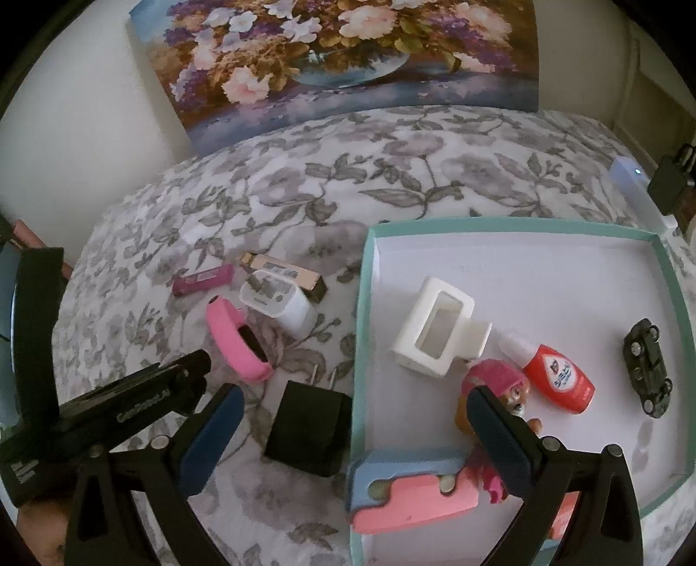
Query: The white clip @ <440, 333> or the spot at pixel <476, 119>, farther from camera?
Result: The spot at pixel <476, 119>, it's more distant.
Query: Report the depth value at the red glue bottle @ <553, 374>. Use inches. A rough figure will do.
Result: About 5 in from the camera.
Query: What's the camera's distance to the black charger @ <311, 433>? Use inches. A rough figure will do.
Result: It's about 5 in away.
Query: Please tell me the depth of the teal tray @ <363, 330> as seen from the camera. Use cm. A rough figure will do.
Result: About 16 cm.
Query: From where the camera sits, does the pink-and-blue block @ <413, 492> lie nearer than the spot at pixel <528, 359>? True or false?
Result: true
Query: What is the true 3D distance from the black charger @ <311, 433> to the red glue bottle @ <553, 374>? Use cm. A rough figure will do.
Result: roughly 14 cm
